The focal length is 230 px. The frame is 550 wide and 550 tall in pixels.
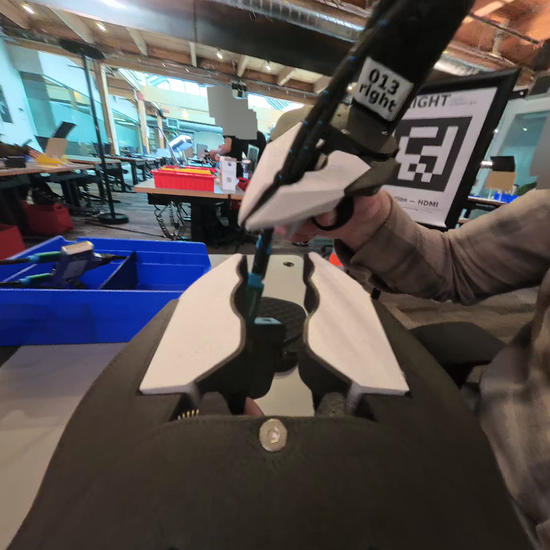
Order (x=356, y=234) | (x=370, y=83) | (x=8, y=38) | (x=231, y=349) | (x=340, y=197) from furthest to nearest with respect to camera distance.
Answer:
(x=8, y=38) > (x=356, y=234) > (x=370, y=83) > (x=340, y=197) > (x=231, y=349)

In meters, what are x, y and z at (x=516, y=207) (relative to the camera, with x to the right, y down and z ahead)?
(0.325, -0.091, 0.311)

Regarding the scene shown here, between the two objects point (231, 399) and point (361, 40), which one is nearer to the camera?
point (361, 40)

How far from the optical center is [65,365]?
1.037ft

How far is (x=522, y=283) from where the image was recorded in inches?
13.31

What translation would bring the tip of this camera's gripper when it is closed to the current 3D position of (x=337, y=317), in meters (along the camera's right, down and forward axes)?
(0.022, 0.026, -0.059)

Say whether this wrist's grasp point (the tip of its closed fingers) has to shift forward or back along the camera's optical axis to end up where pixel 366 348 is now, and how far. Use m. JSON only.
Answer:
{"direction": "back", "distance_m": 0.070}

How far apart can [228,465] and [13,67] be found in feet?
28.293

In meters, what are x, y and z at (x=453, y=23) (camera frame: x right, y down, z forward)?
(0.098, -0.138, 0.127)

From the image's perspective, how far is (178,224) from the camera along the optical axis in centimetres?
332.4

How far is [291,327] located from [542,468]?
0.308m

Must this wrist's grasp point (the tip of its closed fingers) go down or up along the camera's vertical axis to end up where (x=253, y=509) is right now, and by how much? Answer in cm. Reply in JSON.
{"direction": "down", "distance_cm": 5.1}

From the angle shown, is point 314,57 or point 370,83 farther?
point 314,57

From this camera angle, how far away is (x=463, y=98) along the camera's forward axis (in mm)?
482

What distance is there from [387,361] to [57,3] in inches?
194.08

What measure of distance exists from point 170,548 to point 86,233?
359.1 centimetres

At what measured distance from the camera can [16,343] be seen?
0.335 m

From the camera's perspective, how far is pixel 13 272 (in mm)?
361

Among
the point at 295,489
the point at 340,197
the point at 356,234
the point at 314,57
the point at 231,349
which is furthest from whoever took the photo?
the point at 314,57

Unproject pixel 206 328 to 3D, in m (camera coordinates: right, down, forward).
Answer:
(-0.024, 0.018, 0.079)

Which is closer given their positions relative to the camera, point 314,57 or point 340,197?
point 340,197

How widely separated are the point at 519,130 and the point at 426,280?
258.36 inches

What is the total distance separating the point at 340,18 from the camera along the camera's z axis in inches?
116.26

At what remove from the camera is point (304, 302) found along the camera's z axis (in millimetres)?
108

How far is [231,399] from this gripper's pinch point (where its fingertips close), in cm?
13.0

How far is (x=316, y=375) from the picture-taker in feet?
0.228

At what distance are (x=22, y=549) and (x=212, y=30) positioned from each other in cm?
461.7
